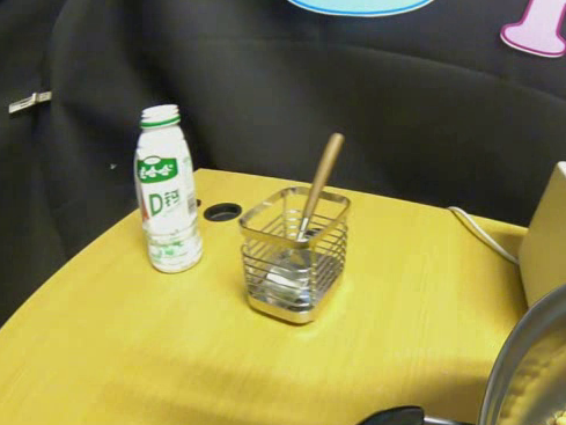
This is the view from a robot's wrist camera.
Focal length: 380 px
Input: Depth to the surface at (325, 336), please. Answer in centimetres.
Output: roughly 31.9 cm
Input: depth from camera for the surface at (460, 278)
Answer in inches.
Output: roughly 15.4 in
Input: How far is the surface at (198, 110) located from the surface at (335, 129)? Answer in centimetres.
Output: roughly 27.0 cm
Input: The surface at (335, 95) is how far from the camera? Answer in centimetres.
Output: roughly 63.7 cm
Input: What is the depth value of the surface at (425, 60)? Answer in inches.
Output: roughly 22.1 in
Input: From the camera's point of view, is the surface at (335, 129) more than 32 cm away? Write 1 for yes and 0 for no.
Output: 1
